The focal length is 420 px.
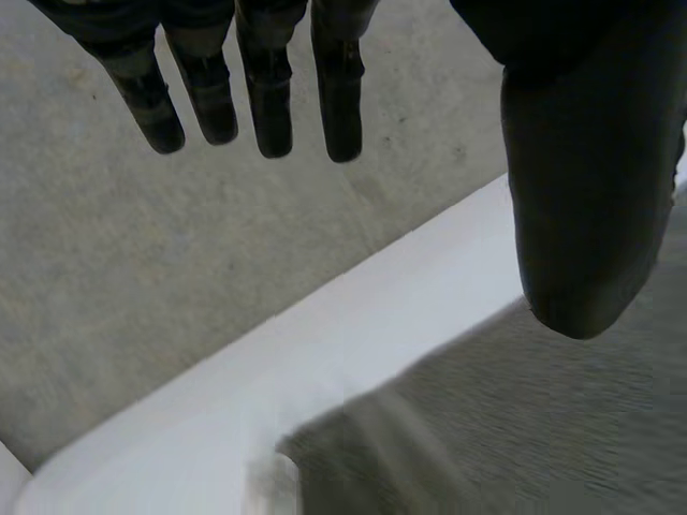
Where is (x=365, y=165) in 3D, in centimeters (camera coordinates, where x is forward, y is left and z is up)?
(66.7, -3.3, 15.1)

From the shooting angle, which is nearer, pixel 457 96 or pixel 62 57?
pixel 62 57

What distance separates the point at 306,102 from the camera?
24.56 inches

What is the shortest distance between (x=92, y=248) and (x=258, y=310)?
237 mm

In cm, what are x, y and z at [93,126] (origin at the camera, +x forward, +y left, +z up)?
(53.8, 32.3, 17.4)

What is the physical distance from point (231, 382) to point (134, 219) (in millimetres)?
261

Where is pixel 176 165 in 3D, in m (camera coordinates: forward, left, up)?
(0.575, 0.230, 0.131)

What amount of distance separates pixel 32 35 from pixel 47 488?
0.538 m

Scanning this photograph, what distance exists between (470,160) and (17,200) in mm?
669

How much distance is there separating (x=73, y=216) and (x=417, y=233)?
48.8cm

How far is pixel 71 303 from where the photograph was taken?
554 mm

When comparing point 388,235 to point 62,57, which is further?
point 388,235

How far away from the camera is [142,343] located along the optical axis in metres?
0.587

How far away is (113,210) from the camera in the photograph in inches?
21.93

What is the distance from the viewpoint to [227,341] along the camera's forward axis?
0.622 meters

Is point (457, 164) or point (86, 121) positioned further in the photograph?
point (457, 164)

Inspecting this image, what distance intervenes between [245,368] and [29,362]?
0.295 metres

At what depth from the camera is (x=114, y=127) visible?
0.545m

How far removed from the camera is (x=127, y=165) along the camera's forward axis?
55.6 cm

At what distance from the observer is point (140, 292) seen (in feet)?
1.900

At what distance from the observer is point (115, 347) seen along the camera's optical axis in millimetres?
576
